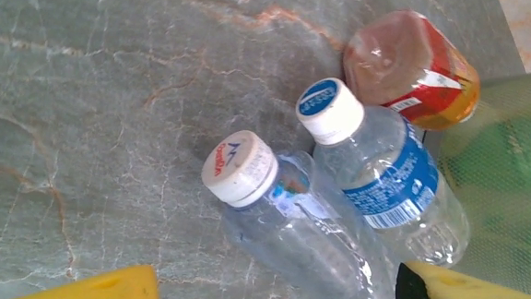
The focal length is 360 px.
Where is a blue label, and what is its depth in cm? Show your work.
Pixel: (318, 96)
Edges: (301, 114), (333, 81)
Size in the image = √((333 − 301)² + (114 − 81)²) = 46 px
True size ≈ 2.4 cm
Distance = focal length × true size ÷ size in the image = 360 × 2.4 ÷ 46 = 18.8 cm
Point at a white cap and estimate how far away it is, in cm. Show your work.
Pixel: (241, 169)
Edges: (215, 195), (266, 144)
Size in the image = √((266 − 215)² + (195 − 144)²) = 72 px
True size ≈ 3.1 cm
Distance = focal length × true size ÷ size in the image = 360 × 3.1 ÷ 72 = 15.5 cm
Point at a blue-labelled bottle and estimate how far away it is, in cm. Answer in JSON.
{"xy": [370, 149], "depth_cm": 19.1}
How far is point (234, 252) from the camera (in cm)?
19.9
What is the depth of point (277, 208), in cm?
15.7
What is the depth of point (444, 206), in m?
0.22
